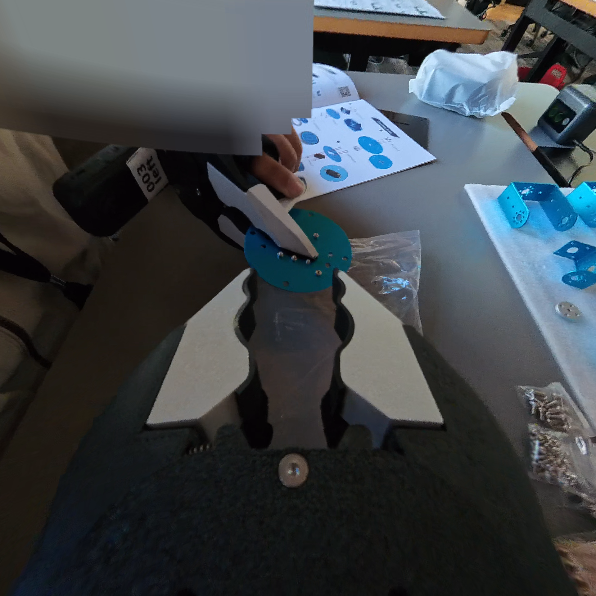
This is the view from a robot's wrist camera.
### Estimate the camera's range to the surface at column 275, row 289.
10 in

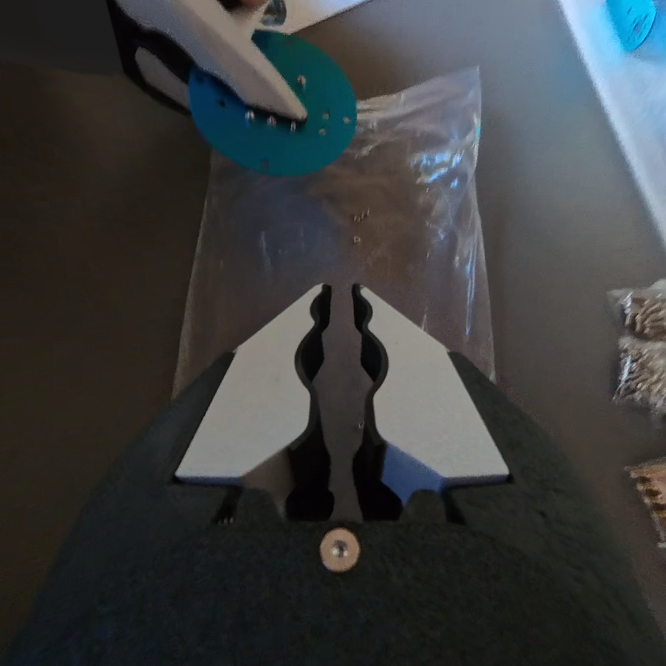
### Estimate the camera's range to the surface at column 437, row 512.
2 in

